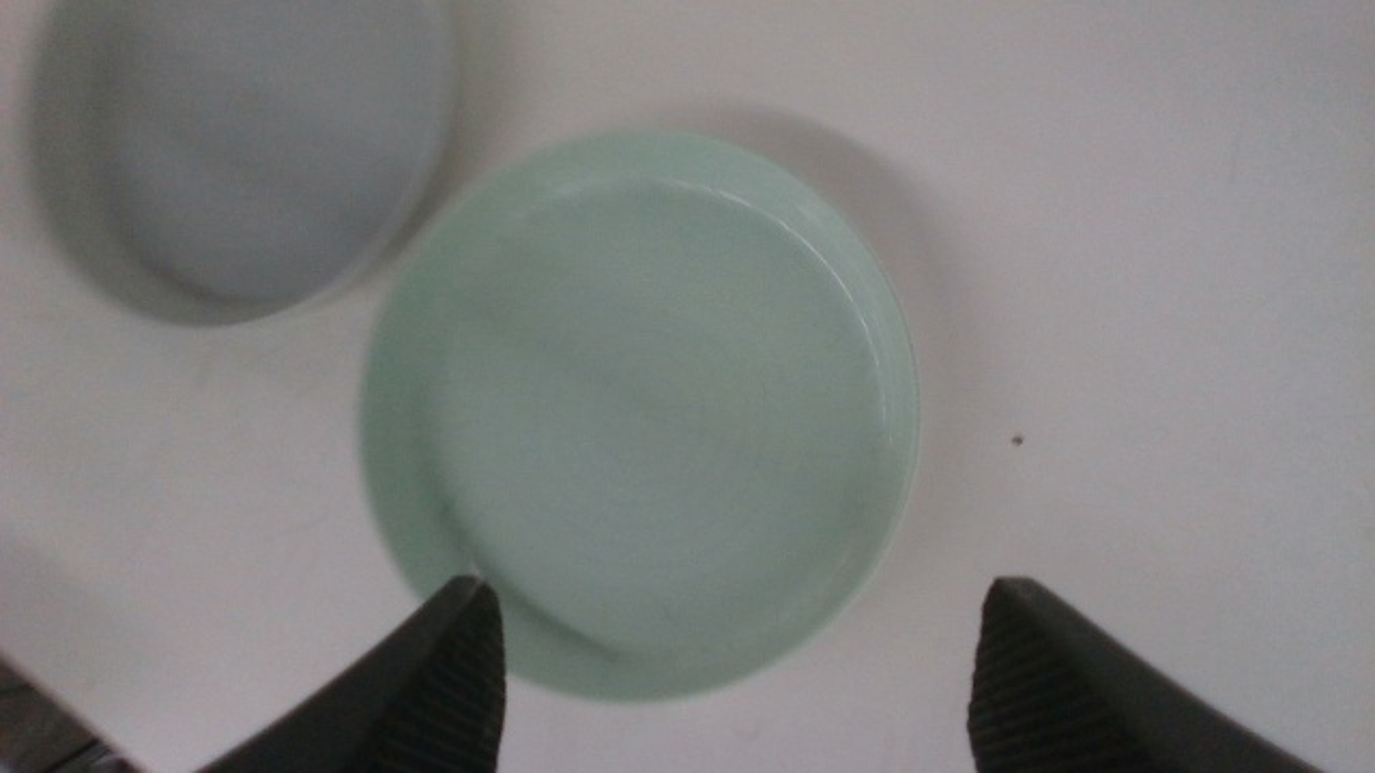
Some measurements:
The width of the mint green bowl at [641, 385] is 18.1 centimetres.
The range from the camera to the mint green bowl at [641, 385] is 32.3 centimetres.
